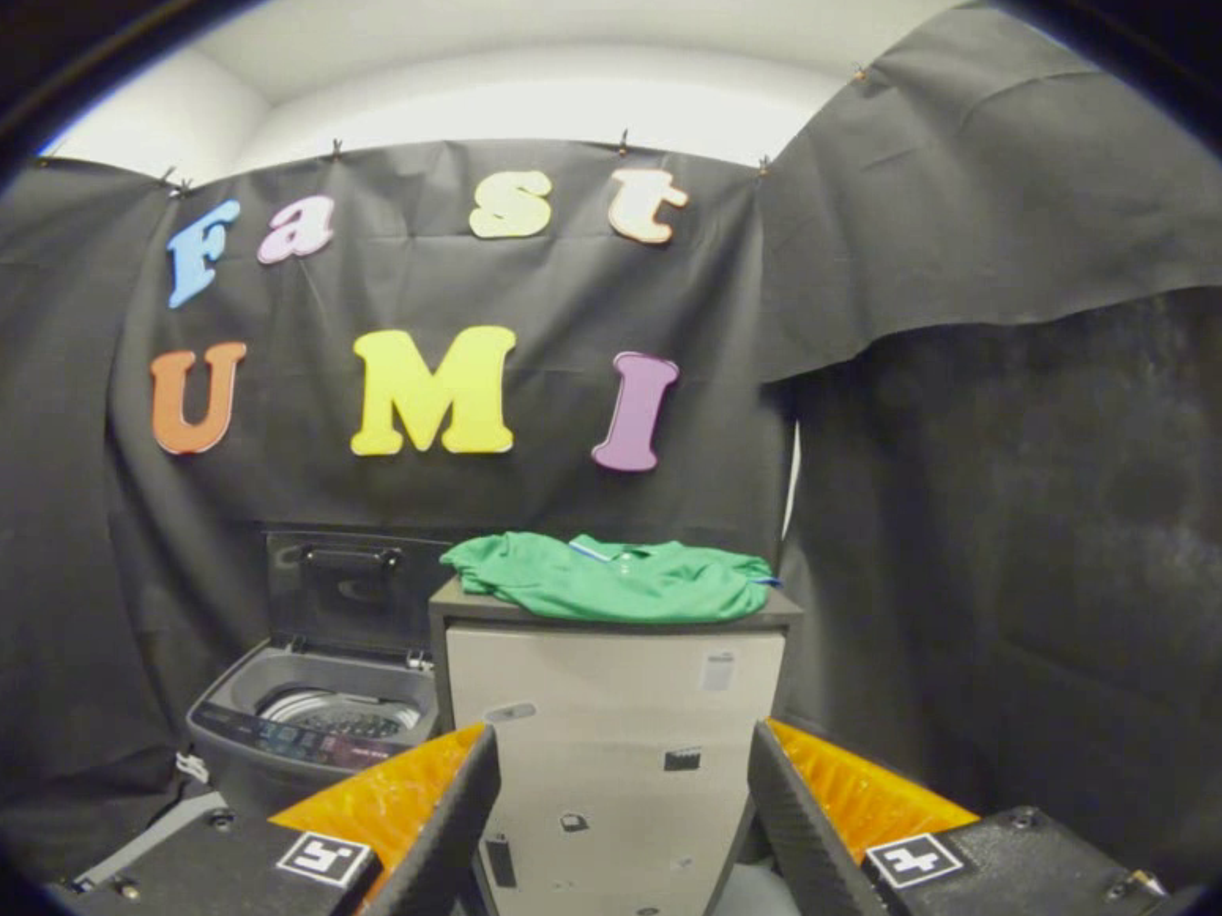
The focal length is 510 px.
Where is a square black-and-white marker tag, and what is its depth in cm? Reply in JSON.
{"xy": [910, 860], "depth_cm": 6.4}
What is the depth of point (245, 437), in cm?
91.0
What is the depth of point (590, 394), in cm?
105.6
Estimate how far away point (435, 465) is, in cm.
102.2
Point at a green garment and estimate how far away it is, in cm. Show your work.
Pixel: (581, 579)
Opposite edges: (453, 567), (766, 592)
Size in pixels = sqrt((766 - 453)^2 + (592 - 567)^2) = 314 px
Physical size ≈ 35.9 cm
Depth = focal length * physical size / size in pixels = 510 * 35.9 / 314 = 58.3 cm
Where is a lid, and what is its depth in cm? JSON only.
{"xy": [336, 607], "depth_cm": 79.4}
